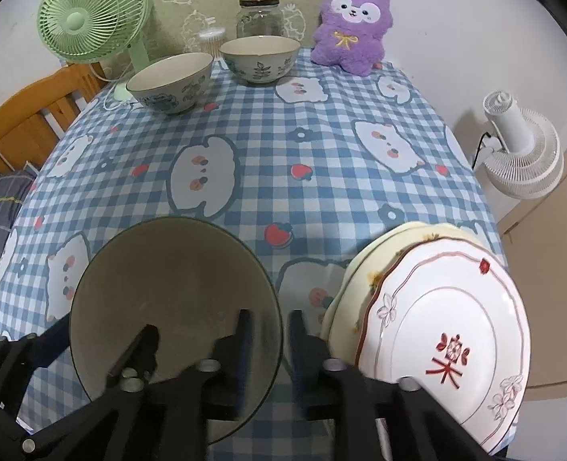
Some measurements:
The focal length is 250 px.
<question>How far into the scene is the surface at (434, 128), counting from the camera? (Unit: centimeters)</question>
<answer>31.4 centimeters</answer>
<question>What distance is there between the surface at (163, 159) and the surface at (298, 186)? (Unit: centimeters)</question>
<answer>16.2 centimeters</answer>
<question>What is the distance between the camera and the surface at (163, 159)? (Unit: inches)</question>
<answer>10.3 inches</answer>
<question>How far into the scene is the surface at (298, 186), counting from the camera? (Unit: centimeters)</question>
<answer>24.1 centimeters</answer>
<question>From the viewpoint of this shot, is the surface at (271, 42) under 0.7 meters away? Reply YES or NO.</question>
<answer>YES</answer>
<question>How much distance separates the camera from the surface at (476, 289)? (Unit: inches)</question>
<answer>6.1 inches</answer>
